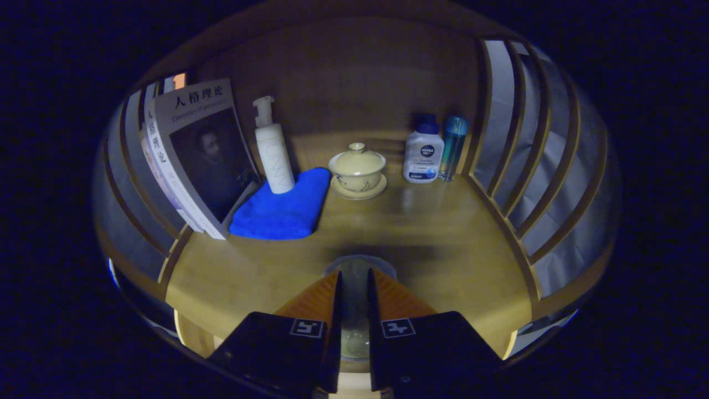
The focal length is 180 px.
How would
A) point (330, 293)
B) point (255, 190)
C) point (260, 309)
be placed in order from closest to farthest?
point (330, 293) < point (260, 309) < point (255, 190)

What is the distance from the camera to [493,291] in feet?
0.431

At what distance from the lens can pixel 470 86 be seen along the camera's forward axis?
191mm

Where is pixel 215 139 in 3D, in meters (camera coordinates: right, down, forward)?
(-0.216, -0.107, 0.184)

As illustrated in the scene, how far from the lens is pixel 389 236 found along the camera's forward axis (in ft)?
0.706

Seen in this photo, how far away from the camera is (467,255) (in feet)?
0.590

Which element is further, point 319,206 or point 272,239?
point 319,206

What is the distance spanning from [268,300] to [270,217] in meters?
0.128

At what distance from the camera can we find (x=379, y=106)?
0.239 metres

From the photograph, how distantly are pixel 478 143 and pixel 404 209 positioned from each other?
19.7cm

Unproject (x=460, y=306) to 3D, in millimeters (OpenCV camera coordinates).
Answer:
(103, 123, 129)

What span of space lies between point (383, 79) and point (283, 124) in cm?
18.3

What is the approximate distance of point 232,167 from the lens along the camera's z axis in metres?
0.237

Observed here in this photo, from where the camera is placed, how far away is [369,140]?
28.4 centimetres

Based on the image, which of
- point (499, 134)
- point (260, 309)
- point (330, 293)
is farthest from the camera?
point (499, 134)

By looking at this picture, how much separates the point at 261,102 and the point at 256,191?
18.0 centimetres

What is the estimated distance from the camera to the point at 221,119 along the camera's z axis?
7.28 inches

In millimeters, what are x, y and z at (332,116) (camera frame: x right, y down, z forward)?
(-44, -156, 251)

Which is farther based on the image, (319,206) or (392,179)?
(392,179)

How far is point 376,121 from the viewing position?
0.848 feet

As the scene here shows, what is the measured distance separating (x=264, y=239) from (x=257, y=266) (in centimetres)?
4.8

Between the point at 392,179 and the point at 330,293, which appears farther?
the point at 392,179

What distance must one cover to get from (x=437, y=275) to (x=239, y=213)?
277 mm
